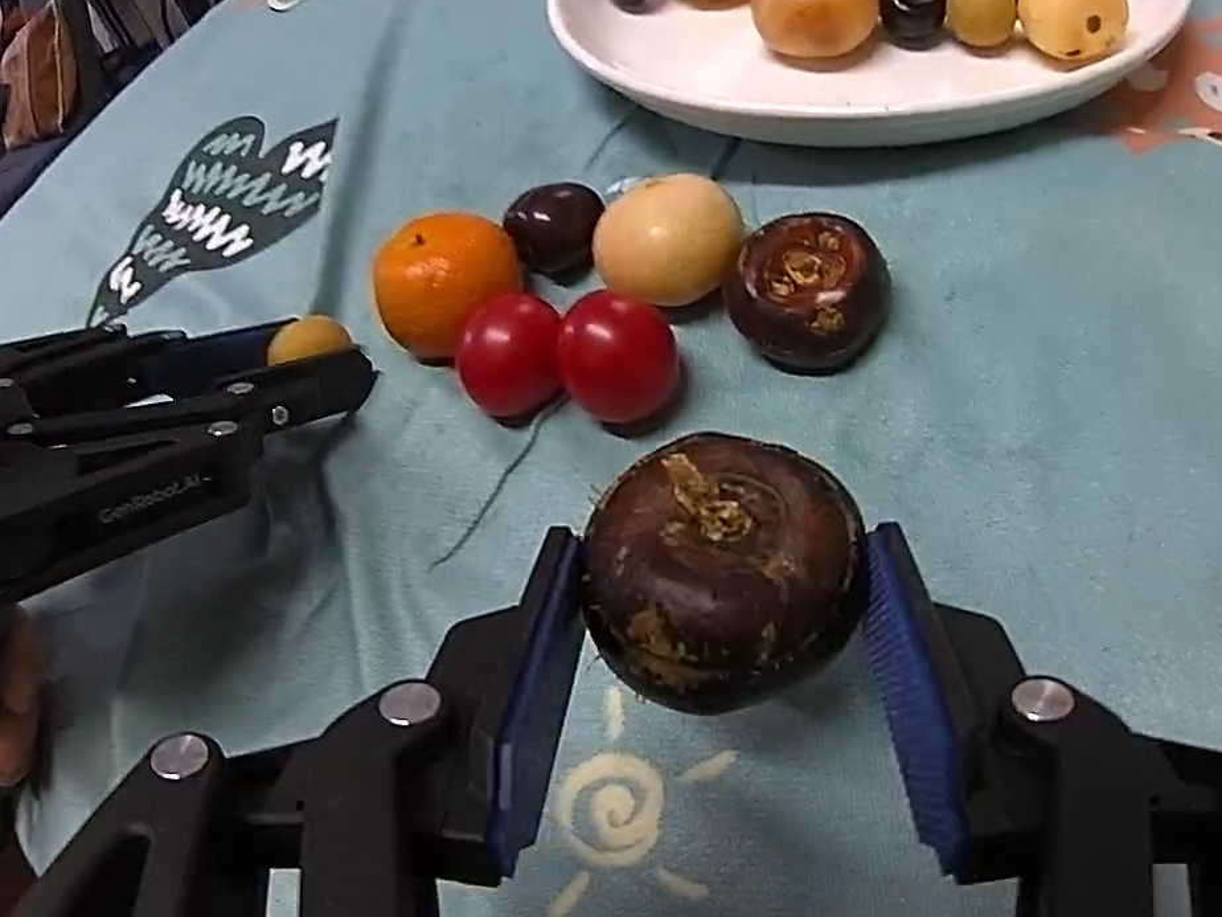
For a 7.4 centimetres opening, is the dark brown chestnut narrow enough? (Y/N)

Y

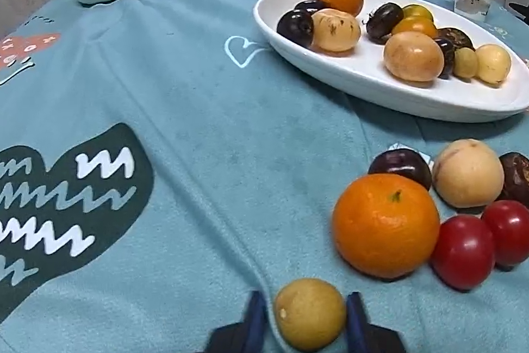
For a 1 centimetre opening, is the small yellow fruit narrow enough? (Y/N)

N

